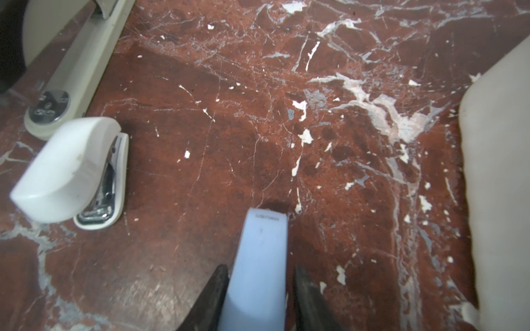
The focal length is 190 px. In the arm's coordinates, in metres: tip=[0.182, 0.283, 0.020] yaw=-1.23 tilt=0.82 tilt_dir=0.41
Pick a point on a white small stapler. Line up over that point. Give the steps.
White small stapler: pixel (70, 184)
Where the gripper would land: (256, 273)
Error right in the image: about -0.092 m
Error up in the image: about 0.040 m
Image right, in the arm's axes = (cos(yaw), sin(yaw)) = (cos(-1.23), sin(-1.23)) = (0.334, -0.942)
Image up, in the arm's axes = (-sin(yaw), cos(yaw)) = (0.942, 0.334)
Move = error right * image right + error up * image up = -0.092 * (0.334, -0.942) + 0.040 * (0.942, 0.334) = (0.007, 0.100) m
Target = tip + move = (0.182, 0.283) + (0.007, 0.100) = (0.189, 0.383) m
Length of the move = sqrt(0.007^2 + 0.100^2) = 0.100 m
Lined up before the move (within 0.02 m)? 0.100 >= 0.02, so no
